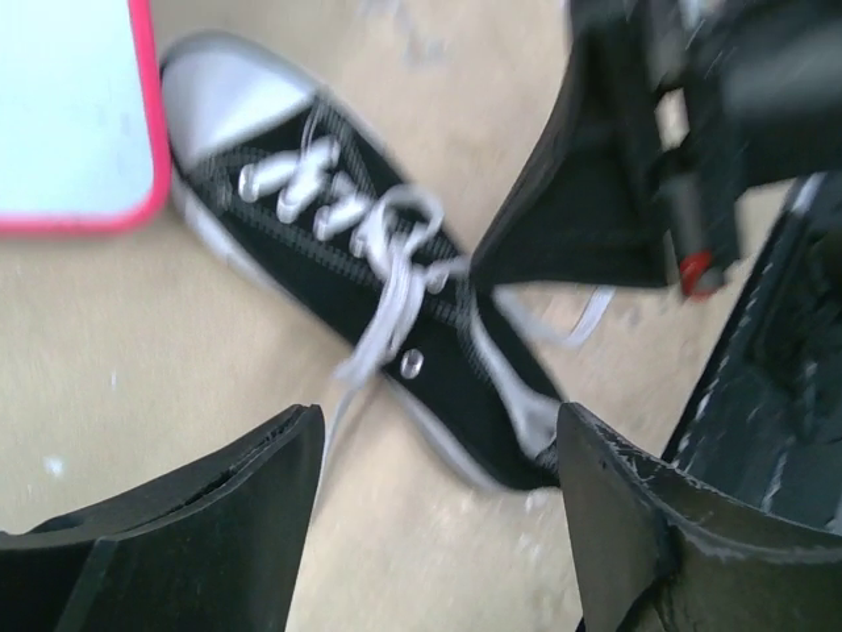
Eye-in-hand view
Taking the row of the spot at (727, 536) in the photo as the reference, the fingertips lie above it.
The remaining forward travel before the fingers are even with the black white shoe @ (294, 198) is 4.5 inches.
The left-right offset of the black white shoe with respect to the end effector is 2.5 inches to the left.
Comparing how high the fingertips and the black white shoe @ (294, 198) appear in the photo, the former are lower.
